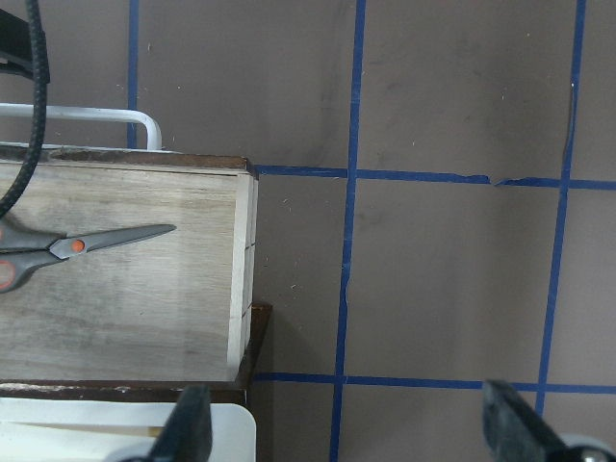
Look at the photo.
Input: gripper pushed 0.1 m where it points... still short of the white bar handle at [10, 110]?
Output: yes
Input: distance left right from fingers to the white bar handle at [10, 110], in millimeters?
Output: left 244 mm
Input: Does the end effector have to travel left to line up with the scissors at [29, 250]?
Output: yes
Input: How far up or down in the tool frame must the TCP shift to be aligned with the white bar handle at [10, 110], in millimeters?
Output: up 132 mm
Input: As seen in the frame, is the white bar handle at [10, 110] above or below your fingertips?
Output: above
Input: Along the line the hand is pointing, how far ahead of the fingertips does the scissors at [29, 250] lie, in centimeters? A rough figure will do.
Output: 21 cm
